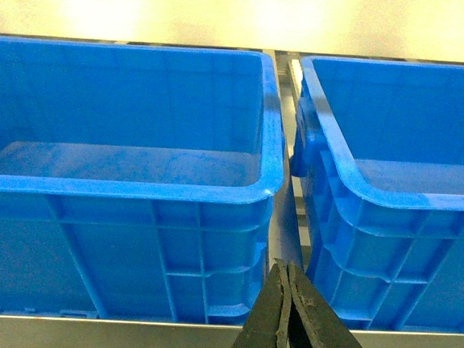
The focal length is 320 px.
gripper advance to level with the crates near (x=410, y=201) (cm): 9.6
